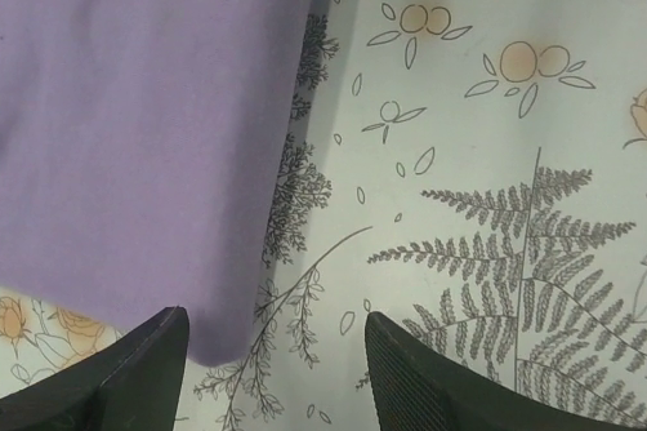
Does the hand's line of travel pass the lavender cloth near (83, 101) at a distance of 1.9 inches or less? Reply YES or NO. NO
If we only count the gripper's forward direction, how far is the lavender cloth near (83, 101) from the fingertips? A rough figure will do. 9 centimeters in the pointing direction.
